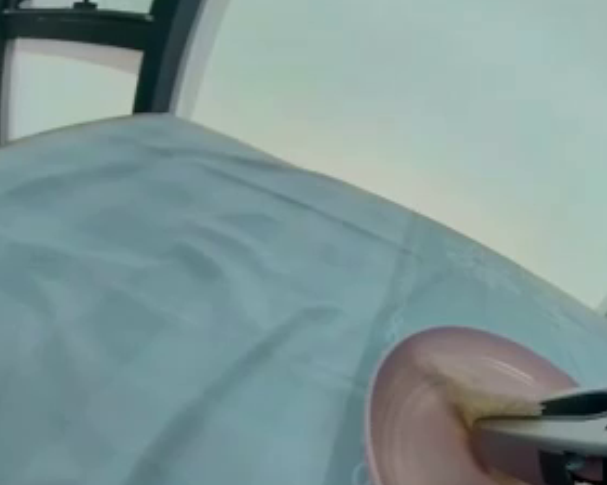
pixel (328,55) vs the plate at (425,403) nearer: the plate at (425,403)
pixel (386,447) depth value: 15.8 cm
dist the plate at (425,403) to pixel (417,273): 19.9 cm
